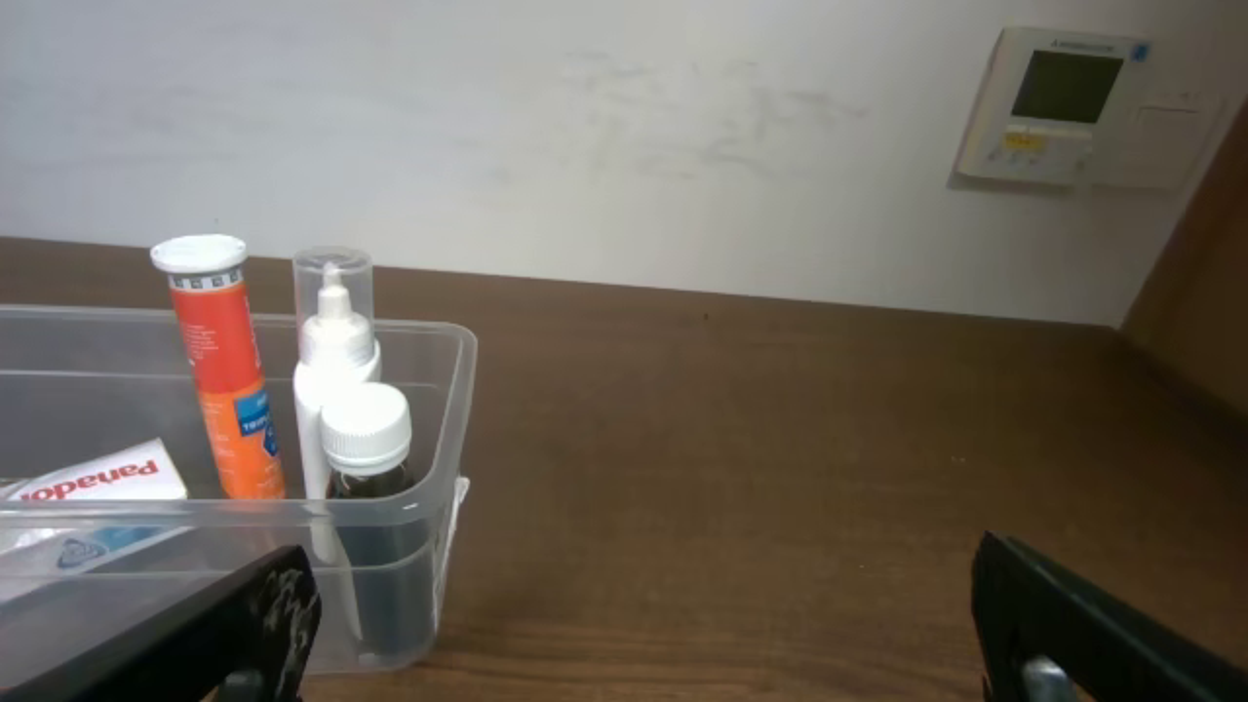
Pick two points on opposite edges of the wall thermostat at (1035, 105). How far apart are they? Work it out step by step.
Physical size ≈ 13.8 cm
Endpoints: (978, 99), (1131, 115)
Size in pixels = √((1131 − 978)² + (115 − 99)²) = 154 px
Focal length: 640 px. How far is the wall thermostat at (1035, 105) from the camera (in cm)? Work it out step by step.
Depth = focal length × physical size / size in pixels = 640 × 13.8 / 154 = 57.4 cm
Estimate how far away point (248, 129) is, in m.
0.55
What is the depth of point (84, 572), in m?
0.20
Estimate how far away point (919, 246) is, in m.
0.61
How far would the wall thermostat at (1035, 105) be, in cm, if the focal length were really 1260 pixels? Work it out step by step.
Depth = focal length × physical size / size in pixels = 1260 × 13.8 / 154 = 112.9 cm
